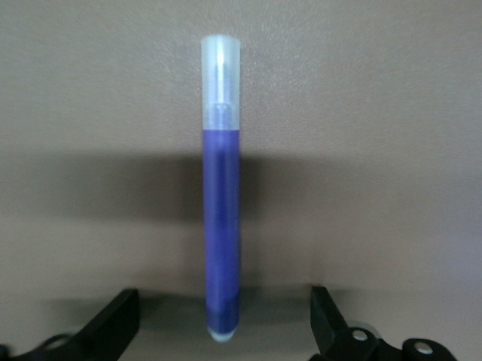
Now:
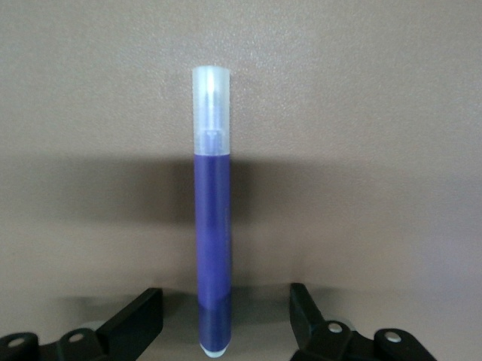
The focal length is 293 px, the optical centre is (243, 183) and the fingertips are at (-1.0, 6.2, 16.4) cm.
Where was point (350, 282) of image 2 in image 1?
[367, 283]
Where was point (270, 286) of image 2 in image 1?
[282, 286]
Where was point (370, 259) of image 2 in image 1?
[388, 258]
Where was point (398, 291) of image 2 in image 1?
[416, 292]
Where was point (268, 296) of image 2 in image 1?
[280, 297]
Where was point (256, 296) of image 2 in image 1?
[267, 297]
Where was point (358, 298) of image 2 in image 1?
[375, 300]
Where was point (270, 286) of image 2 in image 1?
[282, 287]
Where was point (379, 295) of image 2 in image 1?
[397, 296]
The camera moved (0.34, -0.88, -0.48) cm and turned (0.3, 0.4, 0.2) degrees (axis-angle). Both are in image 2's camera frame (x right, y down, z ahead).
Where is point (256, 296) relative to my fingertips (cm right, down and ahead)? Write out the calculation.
Same point in image 1: (267, 297)
Lens distortion: small
With the camera's turn undone = (267, 297) rotated by (-0.3, -0.4, -0.2) degrees = (265, 299)
Disparity in x = 265 - 256 = 9 px, too small to triangulate
Estimated depth ≈ 14.5 cm
Right of the camera = (x - centre x) · depth / focal length = (256 - 243) · 14.5 / 293 = 0.6 cm
Down from the camera = (y - centre y) · depth / focal length = (296 - 183) · 14.5 / 293 = 5.6 cm
Offset = (right, down, depth) - fingertips = (0.6, 5.6, 14.5) - (-1.0, 6.2, 16.4) = (1.6, -0.6, -1.9) cm
Between the fingers? yes
